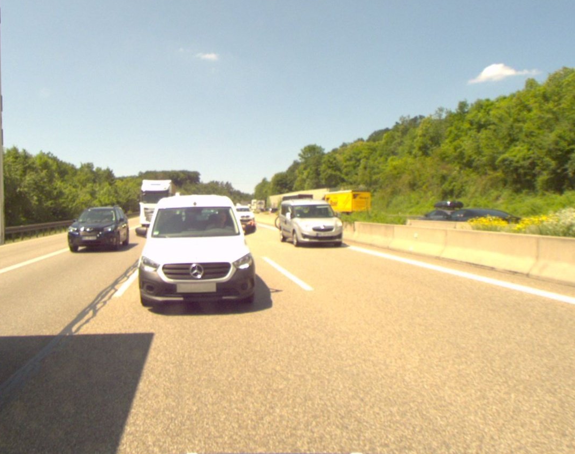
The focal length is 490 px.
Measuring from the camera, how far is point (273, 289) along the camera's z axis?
992 centimetres

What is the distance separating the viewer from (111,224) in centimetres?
1744

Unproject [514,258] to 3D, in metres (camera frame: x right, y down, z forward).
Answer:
(4.54, 0.64, 11.45)

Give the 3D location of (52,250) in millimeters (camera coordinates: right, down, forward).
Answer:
(-9816, 991, 18607)

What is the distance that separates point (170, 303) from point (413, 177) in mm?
81251

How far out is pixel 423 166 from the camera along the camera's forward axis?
3299 inches

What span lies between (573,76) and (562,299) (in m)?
62.1

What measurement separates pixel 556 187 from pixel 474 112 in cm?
3139

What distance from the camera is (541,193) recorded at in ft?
178

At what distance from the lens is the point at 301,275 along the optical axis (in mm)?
11905

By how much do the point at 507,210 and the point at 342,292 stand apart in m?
48.5

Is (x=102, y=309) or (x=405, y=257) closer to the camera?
(x=102, y=309)

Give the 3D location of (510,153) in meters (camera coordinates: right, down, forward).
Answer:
(22.45, -7.91, 57.08)

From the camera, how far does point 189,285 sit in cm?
675

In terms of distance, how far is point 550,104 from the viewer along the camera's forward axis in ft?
170

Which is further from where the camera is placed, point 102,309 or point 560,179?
point 560,179

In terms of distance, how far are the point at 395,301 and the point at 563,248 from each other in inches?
137

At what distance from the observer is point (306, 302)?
8539 millimetres

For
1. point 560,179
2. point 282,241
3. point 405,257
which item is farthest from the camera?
point 560,179

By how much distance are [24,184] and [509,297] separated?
3770cm

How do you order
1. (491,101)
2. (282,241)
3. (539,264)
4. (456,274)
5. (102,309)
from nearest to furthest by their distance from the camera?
(102,309), (539,264), (456,274), (282,241), (491,101)

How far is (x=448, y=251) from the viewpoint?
1401cm

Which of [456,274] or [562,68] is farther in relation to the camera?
[562,68]
